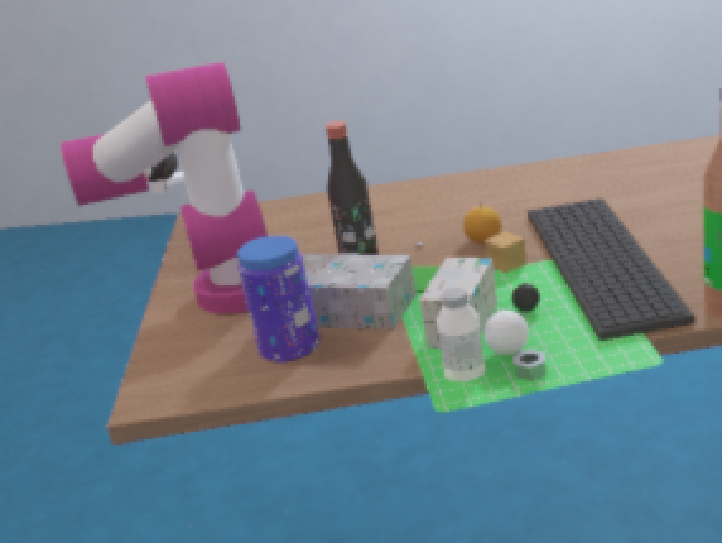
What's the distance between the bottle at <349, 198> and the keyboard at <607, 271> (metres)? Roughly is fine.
0.4m.
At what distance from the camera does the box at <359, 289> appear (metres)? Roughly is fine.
1.4m.
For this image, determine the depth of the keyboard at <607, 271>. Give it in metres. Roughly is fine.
1.5m.
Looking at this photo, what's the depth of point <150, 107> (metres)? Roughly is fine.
1.5m.
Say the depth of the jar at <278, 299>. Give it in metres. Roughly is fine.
1.4m.
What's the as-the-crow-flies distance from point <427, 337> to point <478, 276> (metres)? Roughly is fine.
0.1m.
